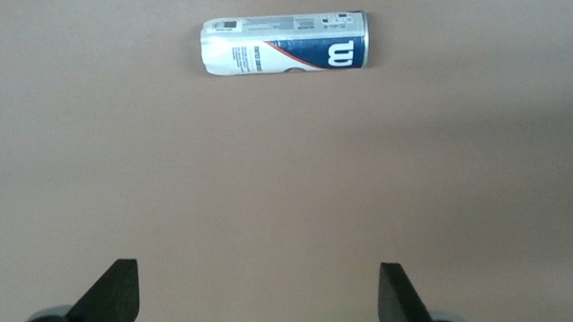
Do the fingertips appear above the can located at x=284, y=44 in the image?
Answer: No.
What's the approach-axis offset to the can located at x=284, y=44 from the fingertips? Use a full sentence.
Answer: The forward offset of the can located at x=284, y=44 from the gripper's fingertips along the approach axis is 0.356 meters.
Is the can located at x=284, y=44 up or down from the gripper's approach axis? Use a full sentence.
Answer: To aim directly at the can located at x=284, y=44, the end effector must shift, in its own frame, up.
